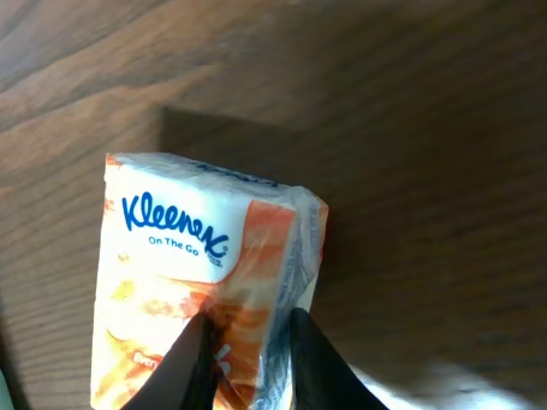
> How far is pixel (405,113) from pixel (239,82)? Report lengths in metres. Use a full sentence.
The Euclidean distance from pixel (405,113) to pixel (239,82) measures 0.042 m.
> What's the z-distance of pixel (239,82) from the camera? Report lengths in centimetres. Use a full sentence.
The camera is separated from pixel (239,82) by 10.2 cm.
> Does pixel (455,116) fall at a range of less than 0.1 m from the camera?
yes
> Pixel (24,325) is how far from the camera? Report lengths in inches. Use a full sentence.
Pixel (24,325) lies at roughly 5.9 in from the camera.
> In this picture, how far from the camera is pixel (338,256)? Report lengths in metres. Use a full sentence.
From where the picture was taken, pixel (338,256) is about 0.098 m away.
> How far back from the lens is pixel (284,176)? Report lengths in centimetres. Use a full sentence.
The depth of pixel (284,176) is 10.1 cm.
